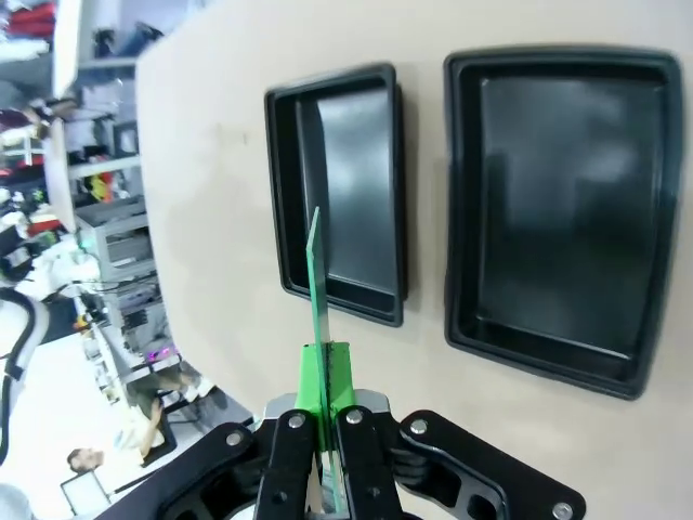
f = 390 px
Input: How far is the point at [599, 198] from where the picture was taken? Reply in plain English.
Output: I'd say 0.191 m.
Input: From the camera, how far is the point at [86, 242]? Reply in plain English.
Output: Its depth is about 1.984 m.
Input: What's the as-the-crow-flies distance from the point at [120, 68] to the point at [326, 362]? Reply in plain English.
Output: Best guess: 1.859 m.
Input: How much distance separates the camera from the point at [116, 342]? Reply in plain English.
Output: 2.441 m, roughly.
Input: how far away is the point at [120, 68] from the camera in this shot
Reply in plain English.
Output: About 1.378 m.
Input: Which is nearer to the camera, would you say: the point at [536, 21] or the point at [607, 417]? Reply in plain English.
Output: The point at [536, 21] is closest.
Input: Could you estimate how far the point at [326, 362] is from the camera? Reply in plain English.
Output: Somewhere near 0.128 m.
